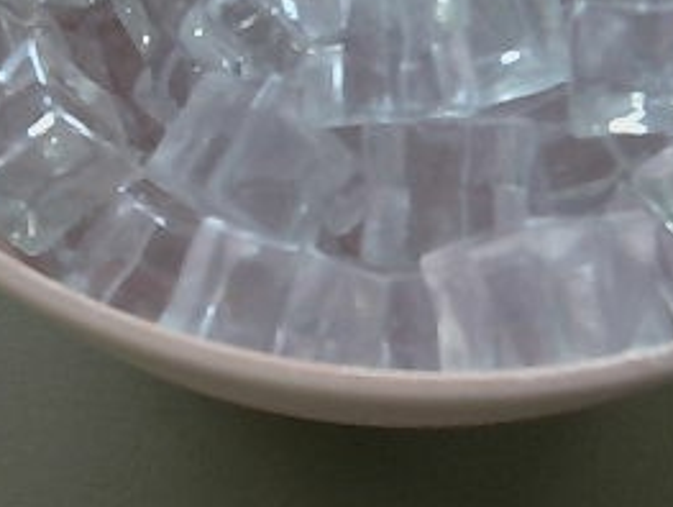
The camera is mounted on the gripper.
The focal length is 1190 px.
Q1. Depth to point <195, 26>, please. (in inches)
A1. About 8.0 inches from the camera.

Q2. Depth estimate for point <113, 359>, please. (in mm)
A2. 238 millimeters or so.

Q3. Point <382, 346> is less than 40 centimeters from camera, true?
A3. yes

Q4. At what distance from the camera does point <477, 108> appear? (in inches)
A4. Estimated at 7.5 inches.

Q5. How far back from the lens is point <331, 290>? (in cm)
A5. Estimated at 17.2 centimeters.

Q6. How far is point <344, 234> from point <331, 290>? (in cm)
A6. I get 1.7 centimeters.

